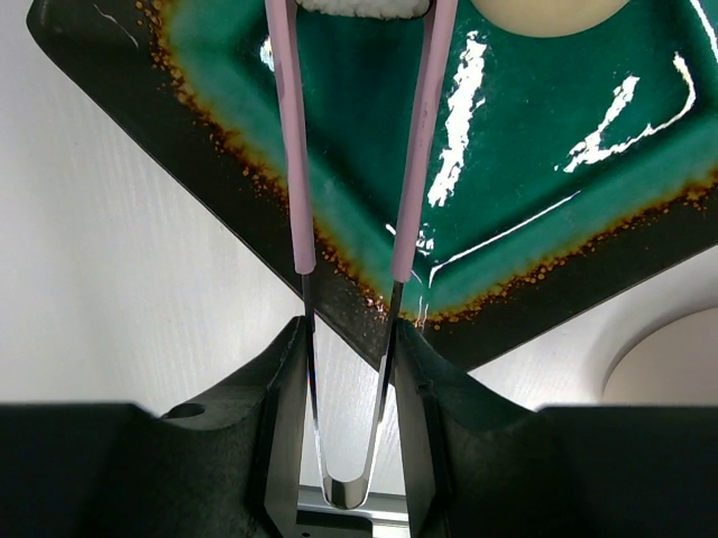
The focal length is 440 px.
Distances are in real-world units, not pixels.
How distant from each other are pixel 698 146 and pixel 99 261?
0.839 feet

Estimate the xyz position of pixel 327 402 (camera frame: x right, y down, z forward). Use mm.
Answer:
(-20, 77, 258)

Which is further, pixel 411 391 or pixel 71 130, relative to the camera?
pixel 71 130

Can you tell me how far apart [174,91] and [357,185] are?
7.1cm

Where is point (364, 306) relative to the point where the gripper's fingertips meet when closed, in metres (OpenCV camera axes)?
(0.003, -0.005, 0.041)

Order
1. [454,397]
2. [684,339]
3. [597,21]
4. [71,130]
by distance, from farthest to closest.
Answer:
[684,339]
[71,130]
[597,21]
[454,397]

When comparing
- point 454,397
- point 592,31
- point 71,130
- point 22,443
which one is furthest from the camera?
point 71,130

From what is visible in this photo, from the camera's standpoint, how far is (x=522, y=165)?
0.165m

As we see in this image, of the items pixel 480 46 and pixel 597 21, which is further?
pixel 480 46

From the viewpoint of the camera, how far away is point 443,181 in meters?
0.170

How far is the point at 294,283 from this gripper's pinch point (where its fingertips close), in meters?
0.041

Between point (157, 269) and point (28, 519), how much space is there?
19.6 cm

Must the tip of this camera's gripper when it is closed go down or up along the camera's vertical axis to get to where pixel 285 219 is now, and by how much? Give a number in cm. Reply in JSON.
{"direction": "up", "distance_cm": 4.0}

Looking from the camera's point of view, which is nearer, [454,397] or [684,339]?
[454,397]

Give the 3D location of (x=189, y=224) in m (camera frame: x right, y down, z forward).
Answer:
(-0.077, -0.022, 0.195)

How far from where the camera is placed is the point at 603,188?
0.168 m

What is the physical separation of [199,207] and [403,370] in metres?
0.133

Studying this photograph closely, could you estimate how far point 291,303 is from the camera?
0.714 feet

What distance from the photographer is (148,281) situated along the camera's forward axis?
0.213 meters

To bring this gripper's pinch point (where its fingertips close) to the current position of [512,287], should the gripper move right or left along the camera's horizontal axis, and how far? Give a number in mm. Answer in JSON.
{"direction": "right", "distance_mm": 67}

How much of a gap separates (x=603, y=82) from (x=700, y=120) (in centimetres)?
3.9

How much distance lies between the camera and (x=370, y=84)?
152 millimetres

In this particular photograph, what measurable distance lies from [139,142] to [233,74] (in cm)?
3.9

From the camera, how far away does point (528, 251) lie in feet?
0.595

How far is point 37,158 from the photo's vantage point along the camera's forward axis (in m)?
0.180

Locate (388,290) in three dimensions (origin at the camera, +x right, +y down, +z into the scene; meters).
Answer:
(0.012, 0.008, 0.191)

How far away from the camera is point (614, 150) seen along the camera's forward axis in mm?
161
